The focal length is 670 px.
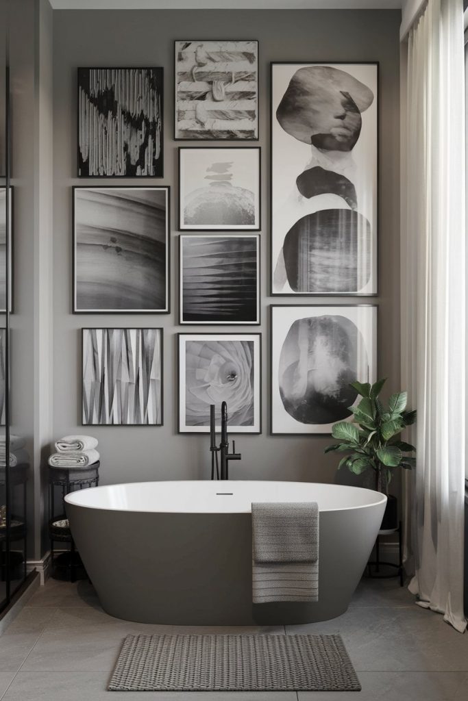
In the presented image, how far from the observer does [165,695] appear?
2523 mm

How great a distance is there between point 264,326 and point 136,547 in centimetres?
157

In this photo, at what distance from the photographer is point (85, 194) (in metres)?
4.00

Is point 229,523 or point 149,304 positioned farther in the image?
point 149,304

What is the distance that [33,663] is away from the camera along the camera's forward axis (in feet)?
9.03

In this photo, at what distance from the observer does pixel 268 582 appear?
9.57ft

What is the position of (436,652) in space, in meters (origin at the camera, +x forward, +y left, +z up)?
(2.84, -0.86, -1.27)

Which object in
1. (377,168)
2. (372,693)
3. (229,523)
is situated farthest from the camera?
(377,168)

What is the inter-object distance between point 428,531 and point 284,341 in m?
1.35

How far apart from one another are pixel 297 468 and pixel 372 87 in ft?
7.56

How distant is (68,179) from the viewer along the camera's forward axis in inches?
158

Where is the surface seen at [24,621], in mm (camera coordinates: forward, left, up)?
(3182, 992, -1282)

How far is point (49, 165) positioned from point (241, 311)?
1.42 m

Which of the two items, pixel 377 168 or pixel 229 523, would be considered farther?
pixel 377 168

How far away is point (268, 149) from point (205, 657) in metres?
2.78

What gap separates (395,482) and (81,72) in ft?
10.1

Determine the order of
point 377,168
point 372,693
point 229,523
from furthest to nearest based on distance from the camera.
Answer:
point 377,168
point 229,523
point 372,693

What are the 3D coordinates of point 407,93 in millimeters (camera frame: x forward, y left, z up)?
(3816, -983, 1460)

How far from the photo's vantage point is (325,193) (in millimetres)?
3988

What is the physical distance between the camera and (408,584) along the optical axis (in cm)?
360

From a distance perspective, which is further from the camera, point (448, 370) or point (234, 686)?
point (448, 370)

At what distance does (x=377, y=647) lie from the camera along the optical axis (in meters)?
2.89

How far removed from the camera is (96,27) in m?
4.02
